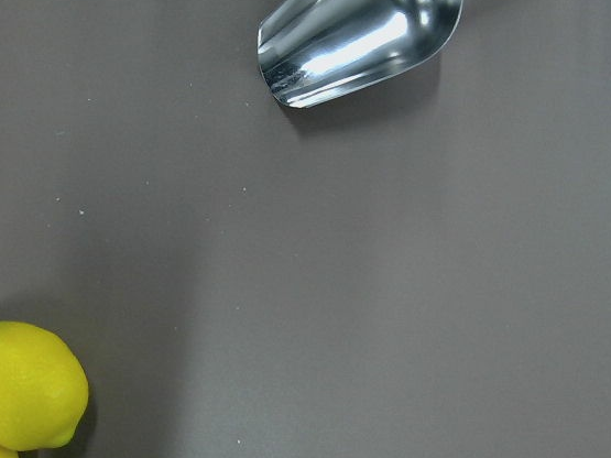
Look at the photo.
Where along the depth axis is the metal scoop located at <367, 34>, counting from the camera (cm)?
About 36.0 centimeters from the camera.
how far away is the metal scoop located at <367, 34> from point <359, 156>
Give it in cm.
Looks like 8.7 centimeters.
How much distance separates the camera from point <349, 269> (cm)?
37.6 centimeters, roughly.
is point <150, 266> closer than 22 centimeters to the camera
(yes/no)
No.
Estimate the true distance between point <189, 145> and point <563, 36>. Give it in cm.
I get 29.7 centimeters.
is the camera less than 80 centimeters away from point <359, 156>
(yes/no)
Yes.
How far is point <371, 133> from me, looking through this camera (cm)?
The depth is 38.0 centimeters.
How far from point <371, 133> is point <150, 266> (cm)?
Close to 19.0 centimeters.
